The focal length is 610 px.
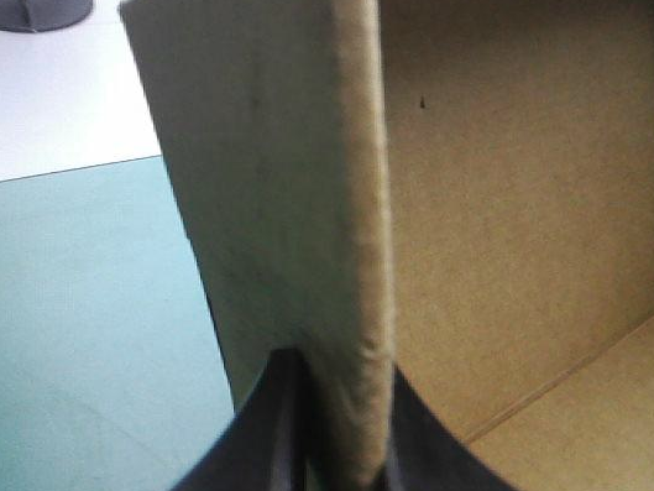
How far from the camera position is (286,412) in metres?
0.091

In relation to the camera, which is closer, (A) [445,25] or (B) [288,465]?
(B) [288,465]

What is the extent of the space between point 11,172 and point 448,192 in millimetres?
547

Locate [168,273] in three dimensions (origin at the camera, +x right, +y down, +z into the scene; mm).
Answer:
(-146, 26, 564)

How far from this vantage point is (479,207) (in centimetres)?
22.1

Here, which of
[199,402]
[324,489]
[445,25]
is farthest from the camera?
[199,402]

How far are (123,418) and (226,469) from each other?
42.3 cm

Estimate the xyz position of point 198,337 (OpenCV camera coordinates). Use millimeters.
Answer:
(-110, 78, 524)

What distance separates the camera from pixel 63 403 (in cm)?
46.2

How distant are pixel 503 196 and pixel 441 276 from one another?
0.040 metres

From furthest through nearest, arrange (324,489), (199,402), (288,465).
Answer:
(199,402), (324,489), (288,465)

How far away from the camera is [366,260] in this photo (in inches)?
3.32

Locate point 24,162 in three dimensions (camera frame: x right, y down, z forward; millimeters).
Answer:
(-312, -86, 634)

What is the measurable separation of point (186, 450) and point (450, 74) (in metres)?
0.358

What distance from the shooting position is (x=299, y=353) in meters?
0.112

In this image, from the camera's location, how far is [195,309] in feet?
1.780

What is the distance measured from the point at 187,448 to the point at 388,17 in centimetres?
36.9

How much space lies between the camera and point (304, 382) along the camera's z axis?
10.4 cm

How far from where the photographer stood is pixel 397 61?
0.191 metres

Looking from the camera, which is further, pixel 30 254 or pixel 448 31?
pixel 30 254

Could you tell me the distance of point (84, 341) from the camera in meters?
0.500

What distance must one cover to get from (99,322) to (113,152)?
0.232 meters

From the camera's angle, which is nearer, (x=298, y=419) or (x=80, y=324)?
(x=298, y=419)
